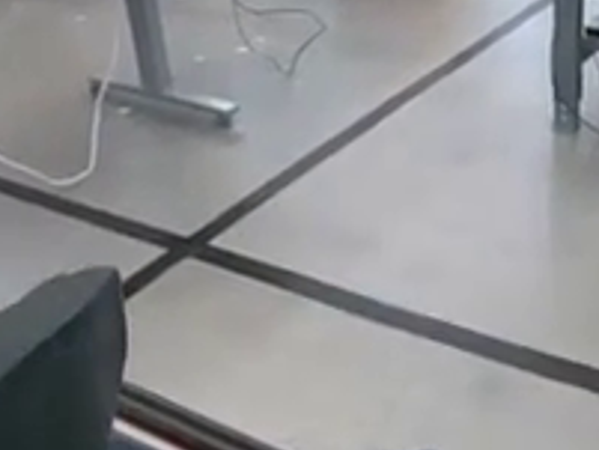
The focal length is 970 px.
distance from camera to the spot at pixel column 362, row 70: 3656 millimetres
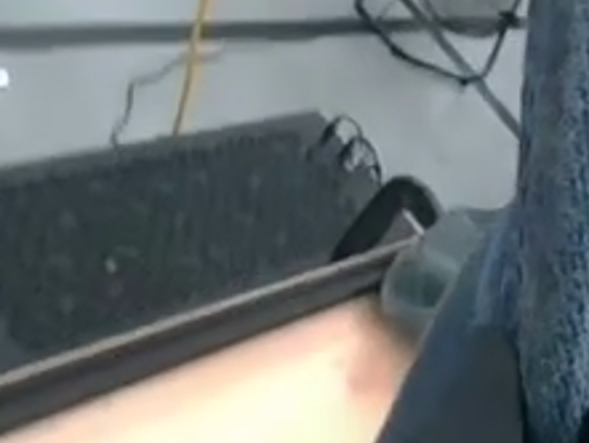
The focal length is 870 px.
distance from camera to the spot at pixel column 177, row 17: 2312 millimetres
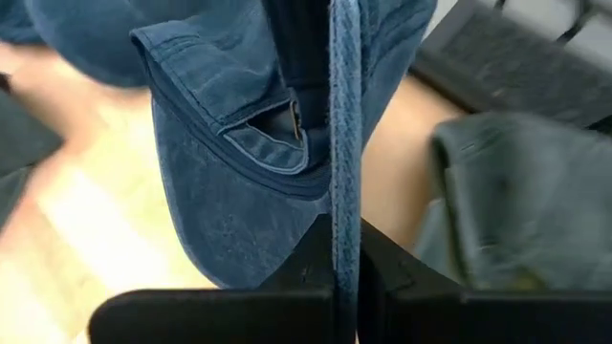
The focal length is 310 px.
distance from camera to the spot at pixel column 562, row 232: 196 millimetres
